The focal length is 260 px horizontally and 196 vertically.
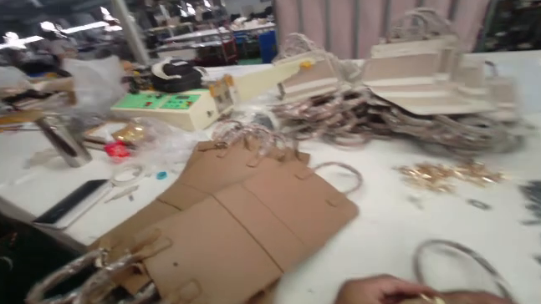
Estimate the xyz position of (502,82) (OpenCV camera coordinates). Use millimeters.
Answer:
(687, -289, 882)

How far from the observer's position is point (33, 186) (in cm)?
73.9

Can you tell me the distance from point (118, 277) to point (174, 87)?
782 mm

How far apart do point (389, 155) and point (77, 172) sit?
0.92 meters

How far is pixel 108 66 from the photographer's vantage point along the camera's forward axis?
86.4 centimetres

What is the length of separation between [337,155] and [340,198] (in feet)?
0.60

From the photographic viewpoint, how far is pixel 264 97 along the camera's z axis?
40.47 inches

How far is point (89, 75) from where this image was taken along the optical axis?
0.86 metres

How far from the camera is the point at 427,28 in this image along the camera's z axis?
71.8 centimetres

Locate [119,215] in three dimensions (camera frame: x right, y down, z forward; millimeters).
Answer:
(-360, 200, 614)

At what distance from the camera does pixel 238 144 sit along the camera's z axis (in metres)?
0.64

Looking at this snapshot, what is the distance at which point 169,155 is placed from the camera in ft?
2.34

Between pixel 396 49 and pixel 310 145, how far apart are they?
0.43 metres

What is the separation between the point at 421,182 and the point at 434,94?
0.39 meters

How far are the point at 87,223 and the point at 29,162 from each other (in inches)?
23.60

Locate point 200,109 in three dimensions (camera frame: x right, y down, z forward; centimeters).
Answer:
(-24.5, -19.5, 86.8)

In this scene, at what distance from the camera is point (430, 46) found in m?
0.76

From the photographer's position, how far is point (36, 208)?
646 mm
